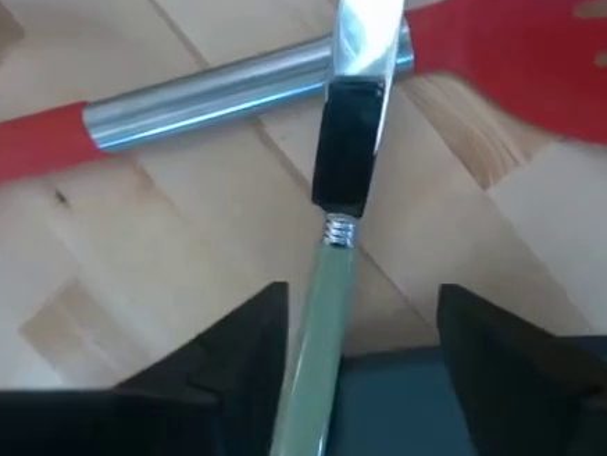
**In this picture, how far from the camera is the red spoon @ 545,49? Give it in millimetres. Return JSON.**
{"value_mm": 126}

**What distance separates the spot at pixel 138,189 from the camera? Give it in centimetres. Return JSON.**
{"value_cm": 16.9}

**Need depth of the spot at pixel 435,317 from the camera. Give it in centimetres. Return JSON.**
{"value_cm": 15.9}

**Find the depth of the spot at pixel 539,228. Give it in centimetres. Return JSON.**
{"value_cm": 14.6}

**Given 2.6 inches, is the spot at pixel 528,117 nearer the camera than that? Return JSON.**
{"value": false}

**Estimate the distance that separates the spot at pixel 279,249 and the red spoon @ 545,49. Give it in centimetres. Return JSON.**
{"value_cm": 10.5}

